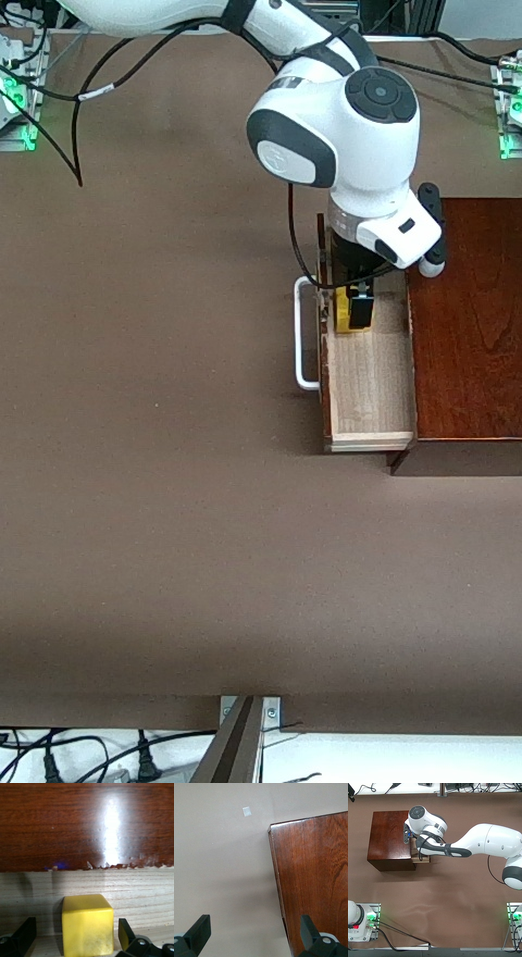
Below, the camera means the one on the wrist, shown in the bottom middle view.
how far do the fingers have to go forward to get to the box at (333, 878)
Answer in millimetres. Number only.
201
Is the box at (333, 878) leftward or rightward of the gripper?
right
